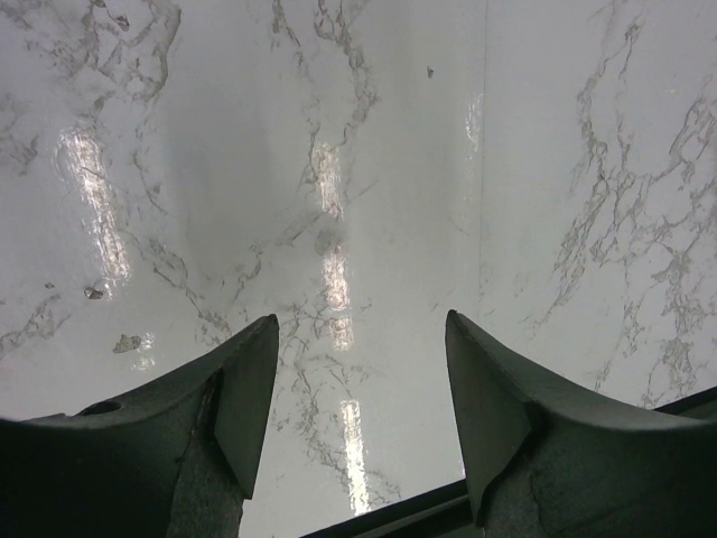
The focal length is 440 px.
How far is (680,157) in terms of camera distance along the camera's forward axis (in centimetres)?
25.1

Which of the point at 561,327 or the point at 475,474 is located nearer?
the point at 475,474

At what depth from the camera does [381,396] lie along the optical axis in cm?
23.3

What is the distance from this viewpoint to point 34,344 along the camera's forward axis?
167 mm

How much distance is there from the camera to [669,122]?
0.241 metres

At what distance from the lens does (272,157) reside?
0.574ft

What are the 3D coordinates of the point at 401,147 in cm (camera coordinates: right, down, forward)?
(1.6, -5.4, 19.2)

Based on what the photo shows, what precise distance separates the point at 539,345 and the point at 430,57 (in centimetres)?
17.3

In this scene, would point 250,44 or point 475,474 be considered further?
point 250,44

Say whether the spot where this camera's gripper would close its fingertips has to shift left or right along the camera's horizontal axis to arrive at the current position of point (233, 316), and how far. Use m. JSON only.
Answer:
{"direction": "left", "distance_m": 0.055}

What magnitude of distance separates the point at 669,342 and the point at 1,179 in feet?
1.251

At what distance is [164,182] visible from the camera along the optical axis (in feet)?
0.540

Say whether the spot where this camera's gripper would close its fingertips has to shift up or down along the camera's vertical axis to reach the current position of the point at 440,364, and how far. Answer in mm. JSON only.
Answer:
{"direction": "down", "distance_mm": 33}

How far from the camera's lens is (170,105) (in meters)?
0.157

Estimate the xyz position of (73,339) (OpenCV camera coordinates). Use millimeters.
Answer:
(-115, 27, 171)

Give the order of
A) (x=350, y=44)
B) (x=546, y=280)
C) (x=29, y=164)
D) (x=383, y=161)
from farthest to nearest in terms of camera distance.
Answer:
(x=546, y=280) → (x=383, y=161) → (x=350, y=44) → (x=29, y=164)

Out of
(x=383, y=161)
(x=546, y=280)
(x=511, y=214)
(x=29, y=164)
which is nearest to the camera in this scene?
(x=29, y=164)

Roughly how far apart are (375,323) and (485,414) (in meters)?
0.118

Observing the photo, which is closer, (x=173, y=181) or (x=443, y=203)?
(x=173, y=181)

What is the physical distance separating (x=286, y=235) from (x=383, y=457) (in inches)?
5.60

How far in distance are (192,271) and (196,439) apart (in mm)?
111

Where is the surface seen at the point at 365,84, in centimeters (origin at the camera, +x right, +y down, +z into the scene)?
(0.0, -7.6, 17.8)

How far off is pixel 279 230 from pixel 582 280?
0.588 ft

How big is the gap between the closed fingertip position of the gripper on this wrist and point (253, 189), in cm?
7.2

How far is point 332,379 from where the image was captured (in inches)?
8.62

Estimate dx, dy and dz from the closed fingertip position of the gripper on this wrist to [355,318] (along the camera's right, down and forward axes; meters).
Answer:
(-0.003, 0.005, 0.063)

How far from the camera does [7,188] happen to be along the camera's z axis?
5.84 inches
